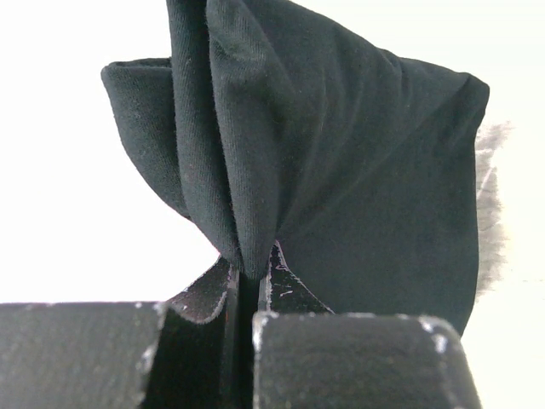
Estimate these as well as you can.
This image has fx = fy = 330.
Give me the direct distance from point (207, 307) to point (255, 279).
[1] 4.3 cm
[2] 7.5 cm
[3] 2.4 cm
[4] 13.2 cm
[3]
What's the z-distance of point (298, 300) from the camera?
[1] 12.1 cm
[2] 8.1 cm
[2]
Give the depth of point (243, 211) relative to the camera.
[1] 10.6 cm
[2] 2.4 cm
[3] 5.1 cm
[1]
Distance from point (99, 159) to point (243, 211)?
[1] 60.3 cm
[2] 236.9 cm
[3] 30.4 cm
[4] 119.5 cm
[3]
